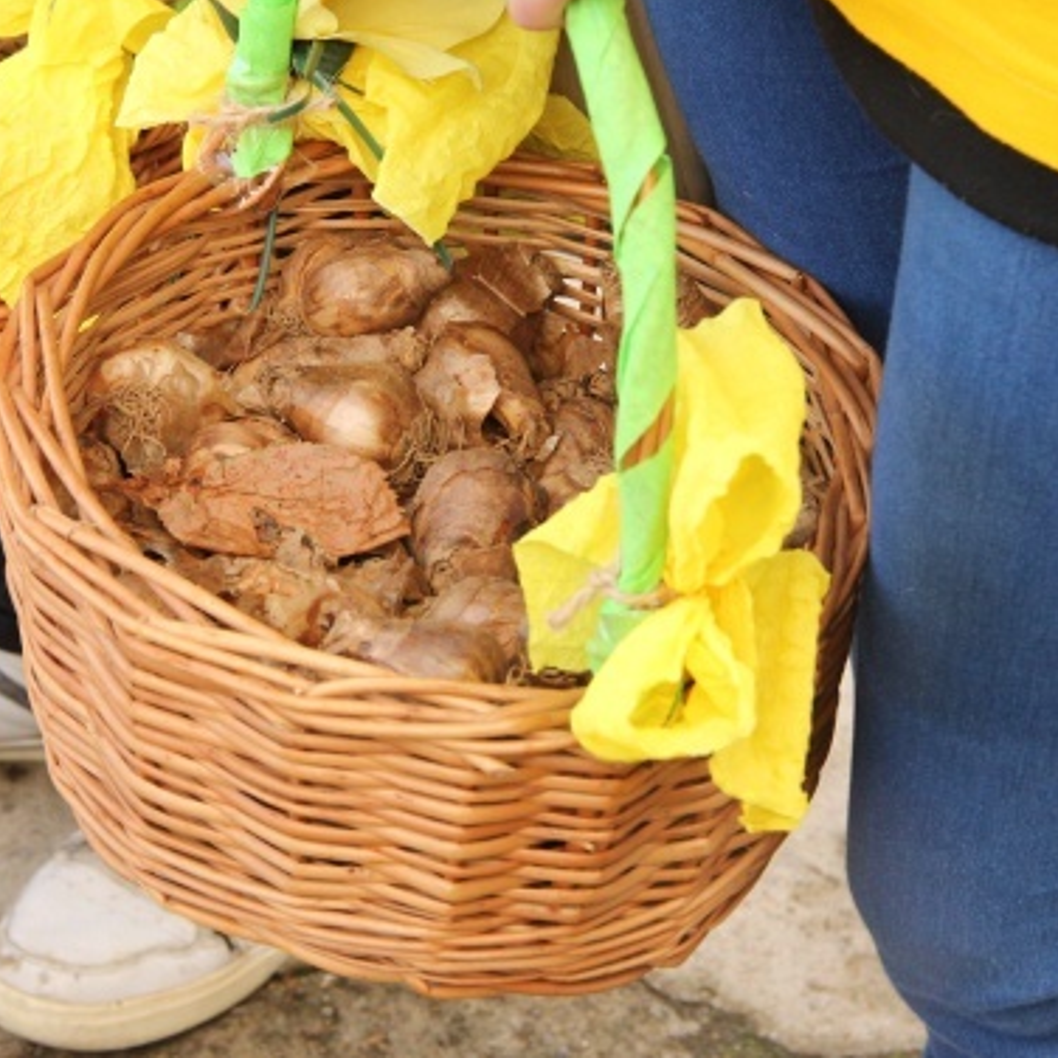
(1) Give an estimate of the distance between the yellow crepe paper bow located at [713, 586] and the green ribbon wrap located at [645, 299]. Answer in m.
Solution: 0.11 m
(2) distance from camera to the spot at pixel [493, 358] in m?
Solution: 1.43 m
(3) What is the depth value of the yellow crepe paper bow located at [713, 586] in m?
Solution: 1.15 m
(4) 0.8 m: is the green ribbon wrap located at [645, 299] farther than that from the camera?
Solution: yep
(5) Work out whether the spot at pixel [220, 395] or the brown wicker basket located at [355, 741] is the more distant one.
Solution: the spot at pixel [220, 395]
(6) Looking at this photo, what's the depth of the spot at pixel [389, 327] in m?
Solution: 1.46 m
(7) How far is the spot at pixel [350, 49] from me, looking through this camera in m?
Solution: 1.39 m
